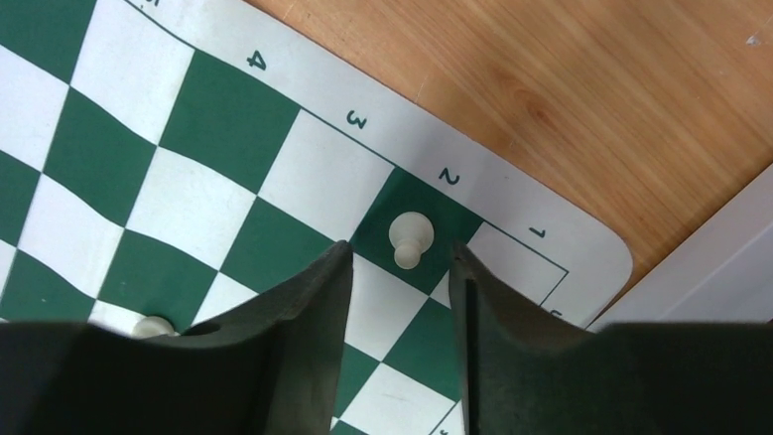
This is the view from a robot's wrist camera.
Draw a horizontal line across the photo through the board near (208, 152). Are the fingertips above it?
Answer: No
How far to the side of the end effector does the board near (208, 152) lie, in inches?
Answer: Left by 2.7in
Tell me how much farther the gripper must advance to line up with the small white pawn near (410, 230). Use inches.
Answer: 0.3in
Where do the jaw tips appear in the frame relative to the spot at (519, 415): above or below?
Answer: Above
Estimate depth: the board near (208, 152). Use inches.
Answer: 5.9in
